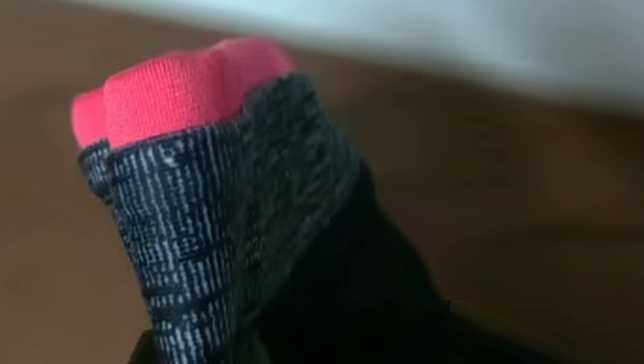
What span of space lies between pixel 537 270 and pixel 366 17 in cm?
15.0

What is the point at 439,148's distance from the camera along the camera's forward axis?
1.108 feet

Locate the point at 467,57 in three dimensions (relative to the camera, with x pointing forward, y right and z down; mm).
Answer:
(335, 74, -65)

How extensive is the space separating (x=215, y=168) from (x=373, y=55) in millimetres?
299

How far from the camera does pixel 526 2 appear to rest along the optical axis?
0.291 meters

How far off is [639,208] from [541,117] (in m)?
0.062

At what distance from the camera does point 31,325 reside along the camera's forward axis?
304 mm

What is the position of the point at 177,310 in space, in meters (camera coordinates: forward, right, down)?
(0.073, -0.017, 0.016)

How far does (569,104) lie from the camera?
34.4 cm

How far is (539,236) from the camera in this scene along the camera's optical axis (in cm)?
31.6

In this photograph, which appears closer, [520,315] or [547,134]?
[520,315]

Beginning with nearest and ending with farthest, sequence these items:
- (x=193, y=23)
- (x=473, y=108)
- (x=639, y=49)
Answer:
(x=639, y=49)
(x=473, y=108)
(x=193, y=23)

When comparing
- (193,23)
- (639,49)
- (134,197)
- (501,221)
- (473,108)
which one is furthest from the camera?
(193,23)

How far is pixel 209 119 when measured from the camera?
2.87 inches

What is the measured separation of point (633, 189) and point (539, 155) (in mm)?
43

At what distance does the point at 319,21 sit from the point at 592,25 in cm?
13.3

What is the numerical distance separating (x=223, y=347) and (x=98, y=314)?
25.7cm

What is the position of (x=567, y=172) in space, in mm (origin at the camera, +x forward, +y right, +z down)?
(329, 118, -5)

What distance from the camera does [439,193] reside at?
1.075 feet

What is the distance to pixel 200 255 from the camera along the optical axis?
0.236 feet

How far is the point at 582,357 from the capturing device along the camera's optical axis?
292mm

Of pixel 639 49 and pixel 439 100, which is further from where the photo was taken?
pixel 439 100
